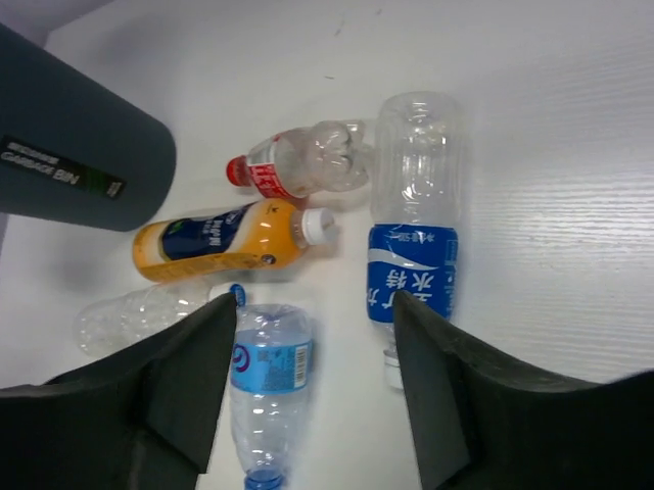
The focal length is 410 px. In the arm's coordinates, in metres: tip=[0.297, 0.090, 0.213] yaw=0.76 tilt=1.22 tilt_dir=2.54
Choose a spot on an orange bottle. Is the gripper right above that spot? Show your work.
Orange bottle: at (264, 234)
Where the gripper would land: (446, 332)
Error right in the image ~ -0.126 m
Error up in the image ~ 0.082 m
Image right, in the arm's axes = (cos(yaw), sin(yaw)) = (cos(0.76), sin(0.76)) = (0.725, 0.689)
Image up, in the arm's axes = (-sin(yaw), cos(yaw)) = (-0.689, 0.725)
Move = error right * image right + error up * image up = -0.126 * (0.725, 0.689) + 0.082 * (-0.689, 0.725) = (-0.148, -0.027) m
Goal = tip + move = (0.297, 0.090) + (-0.148, -0.027) = (0.149, 0.063) m
Distance to move = sqrt((-0.148)**2 + (-0.027)**2) = 0.150 m
Lined up (within 0.02 m)? 0.150 >= 0.02, so no
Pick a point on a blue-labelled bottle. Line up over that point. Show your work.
Blue-labelled bottle: at (419, 137)
Where the gripper would land: (446, 332)
Error right in the image ~ 0.011 m (measured parallel to the ground, though from here the point appears left of the landing spot)
Error up in the image ~ 0.129 m
Image right, in the arm's axes = (cos(yaw), sin(yaw)) = (cos(0.76), sin(0.76)) = (0.725, 0.689)
Image up, in the arm's axes = (-sin(yaw), cos(yaw)) = (-0.689, 0.725)
Move = error right * image right + error up * image up = 0.011 * (0.725, 0.689) + 0.129 * (-0.689, 0.725) = (-0.081, 0.101) m
Goal = tip + move = (0.297, 0.090) + (-0.081, 0.101) = (0.216, 0.191) m
Distance to move = sqrt((-0.081)**2 + 0.101**2) = 0.129 m
Already lined up (within 0.02 m)? 0.129 >= 0.02, so no
